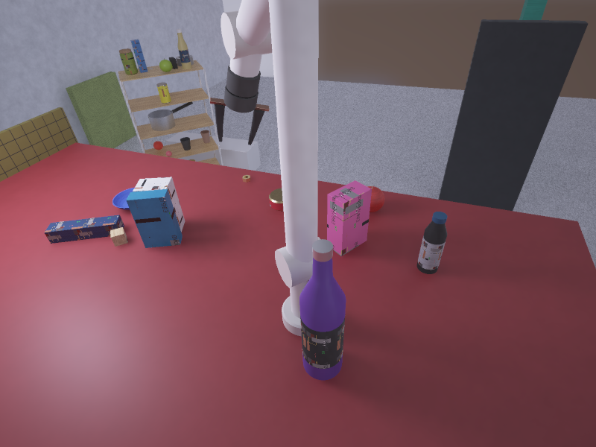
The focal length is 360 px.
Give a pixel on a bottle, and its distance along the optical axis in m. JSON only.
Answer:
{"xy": [433, 243], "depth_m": 0.811}

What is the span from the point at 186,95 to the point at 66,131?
3.754ft

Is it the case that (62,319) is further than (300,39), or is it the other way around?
(62,319)

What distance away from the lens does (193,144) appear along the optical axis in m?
2.792

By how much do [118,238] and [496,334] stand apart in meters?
0.958

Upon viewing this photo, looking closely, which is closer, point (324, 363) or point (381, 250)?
point (324, 363)

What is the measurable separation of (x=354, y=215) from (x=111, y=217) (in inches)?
27.62

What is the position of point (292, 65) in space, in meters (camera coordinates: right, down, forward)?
(-0.007, -0.189, 0.428)

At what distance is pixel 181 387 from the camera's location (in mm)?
669

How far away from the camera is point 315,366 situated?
2.115 ft

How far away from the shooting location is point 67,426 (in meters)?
0.621

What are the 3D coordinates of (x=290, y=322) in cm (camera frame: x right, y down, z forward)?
(-1.5, 20.4, 73.2)

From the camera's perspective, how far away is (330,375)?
0.662 meters

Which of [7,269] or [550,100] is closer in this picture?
[7,269]

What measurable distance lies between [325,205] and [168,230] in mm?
466

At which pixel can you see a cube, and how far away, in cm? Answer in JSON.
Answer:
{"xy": [118, 236], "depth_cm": 98.8}

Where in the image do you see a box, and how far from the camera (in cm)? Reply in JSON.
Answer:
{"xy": [83, 229], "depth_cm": 100.8}

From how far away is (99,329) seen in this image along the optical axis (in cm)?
77.9

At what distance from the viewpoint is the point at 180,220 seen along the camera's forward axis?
103.7 centimetres

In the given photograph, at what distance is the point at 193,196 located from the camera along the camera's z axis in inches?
46.79
